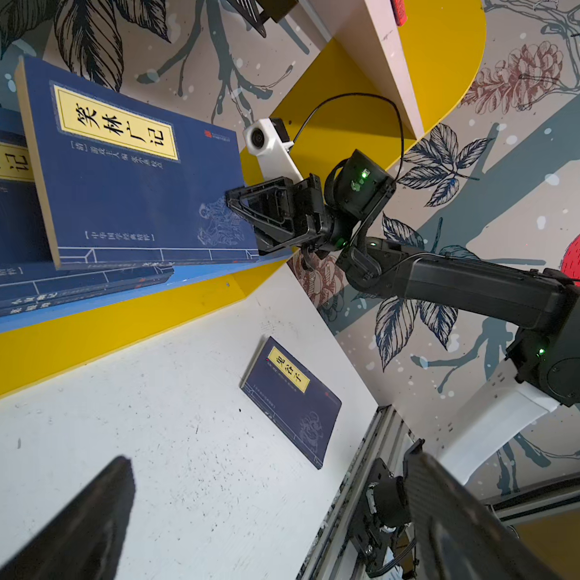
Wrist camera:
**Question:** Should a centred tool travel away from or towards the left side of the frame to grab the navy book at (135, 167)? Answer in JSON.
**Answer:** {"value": "towards"}

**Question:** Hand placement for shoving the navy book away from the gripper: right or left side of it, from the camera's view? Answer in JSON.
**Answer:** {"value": "right"}

